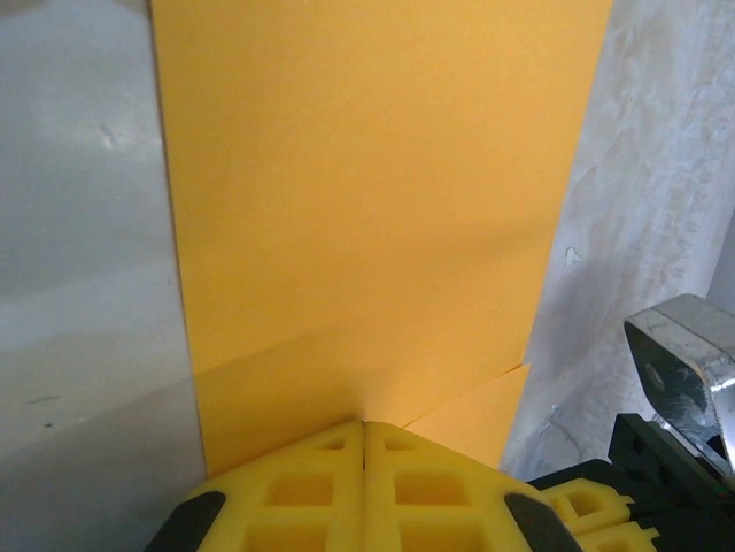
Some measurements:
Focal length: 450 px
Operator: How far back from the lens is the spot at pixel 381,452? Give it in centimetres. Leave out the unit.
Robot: 8
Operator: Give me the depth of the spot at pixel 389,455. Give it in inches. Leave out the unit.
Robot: 3
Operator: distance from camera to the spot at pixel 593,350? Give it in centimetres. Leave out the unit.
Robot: 21
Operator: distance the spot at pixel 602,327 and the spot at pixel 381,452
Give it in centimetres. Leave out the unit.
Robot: 18
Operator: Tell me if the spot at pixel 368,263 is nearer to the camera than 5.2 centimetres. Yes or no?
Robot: No.
